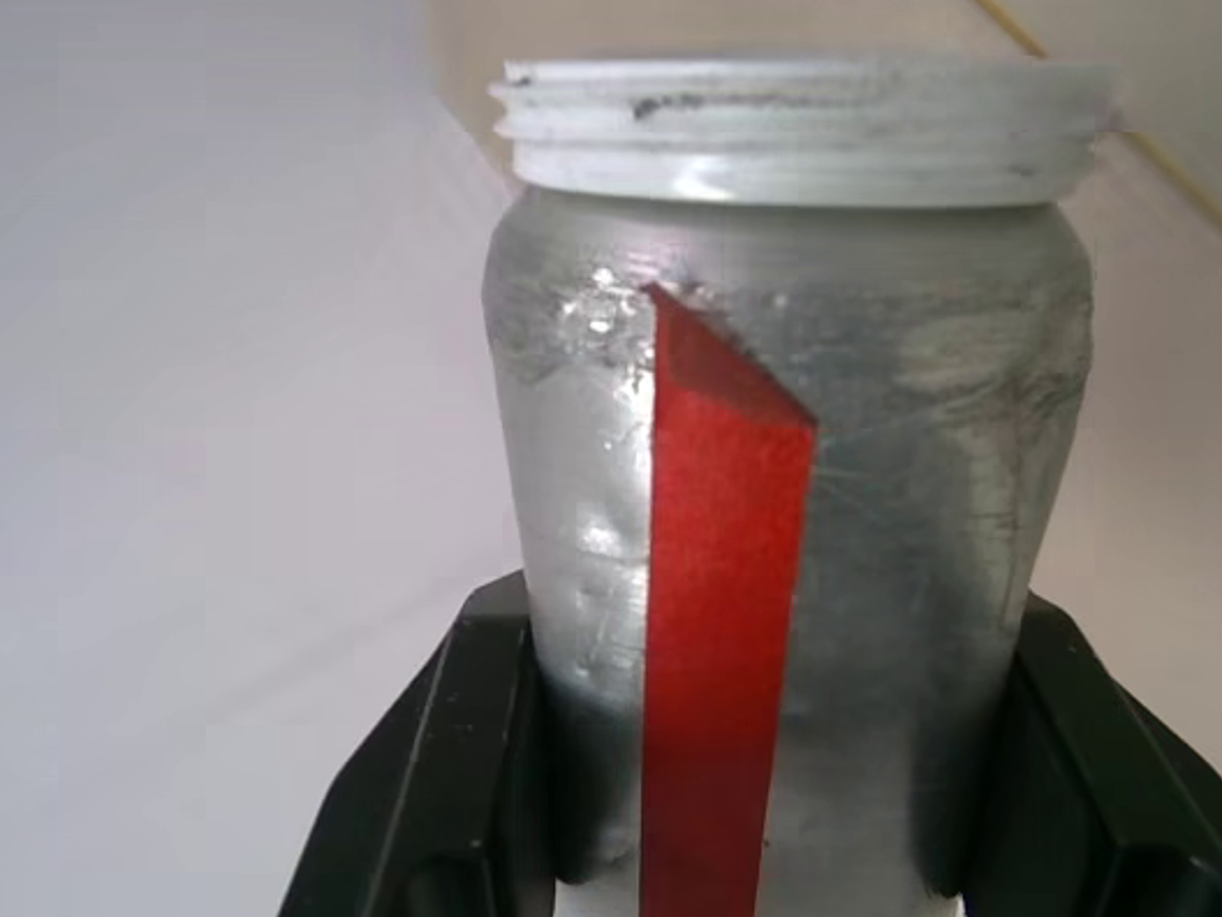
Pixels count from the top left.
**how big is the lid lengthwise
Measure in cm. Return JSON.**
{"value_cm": 4.0}

